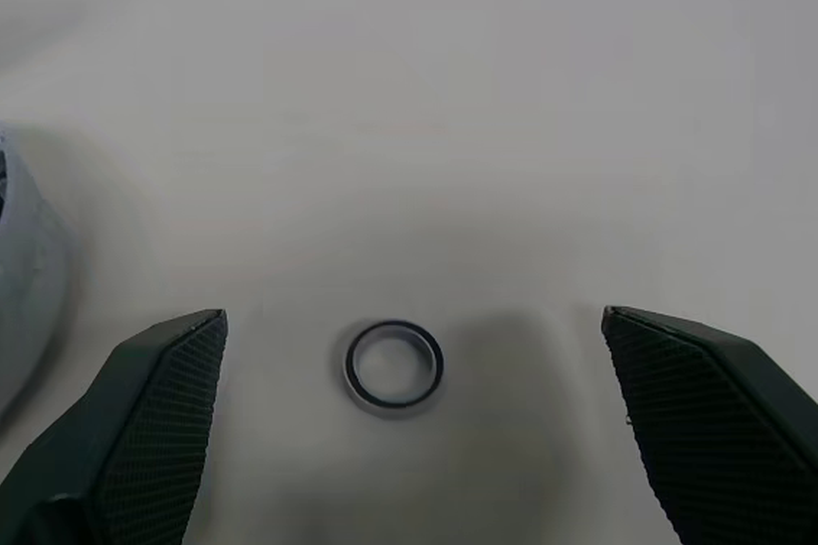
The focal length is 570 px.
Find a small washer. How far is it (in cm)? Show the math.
Location: (405, 330)
Edge pixels: (344, 368), (442, 368)
Span in pixels = 442 - 344 = 98 px
Physical span ≈ 1.8 cm
Distance = focal length · physical span / span in pixels = 570 · 1.8 / 98 = 10.5 cm
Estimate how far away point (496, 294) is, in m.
0.114
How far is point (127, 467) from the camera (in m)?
0.061
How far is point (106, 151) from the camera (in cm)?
13.4
